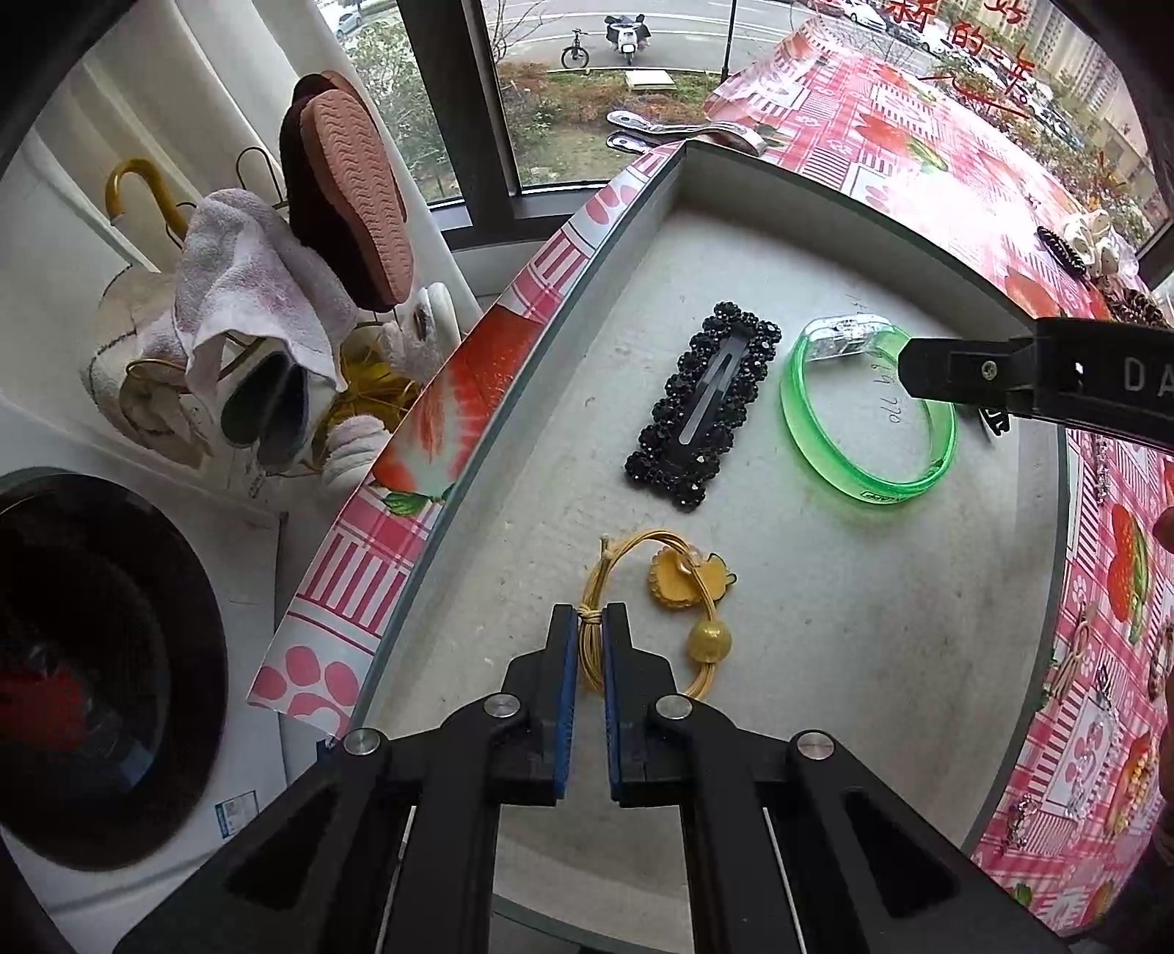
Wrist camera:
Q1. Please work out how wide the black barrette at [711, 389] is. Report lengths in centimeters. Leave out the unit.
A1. 3

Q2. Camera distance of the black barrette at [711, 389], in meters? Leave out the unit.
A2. 0.15

